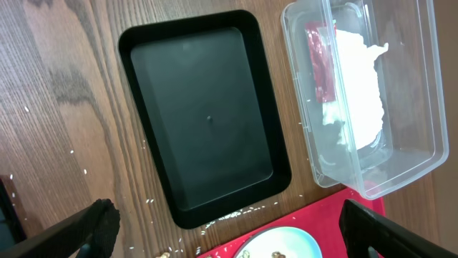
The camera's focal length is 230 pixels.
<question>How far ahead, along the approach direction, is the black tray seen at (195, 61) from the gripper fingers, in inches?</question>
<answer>roughly 10.9 inches</answer>
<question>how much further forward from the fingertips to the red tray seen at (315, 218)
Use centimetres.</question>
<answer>roughly 24.0 centimetres</answer>
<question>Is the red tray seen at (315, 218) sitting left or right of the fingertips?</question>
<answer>right</answer>
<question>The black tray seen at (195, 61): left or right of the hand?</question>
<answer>left</answer>
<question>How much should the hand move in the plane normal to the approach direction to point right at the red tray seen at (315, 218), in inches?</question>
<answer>6.3 inches right / 10.3 inches down</answer>
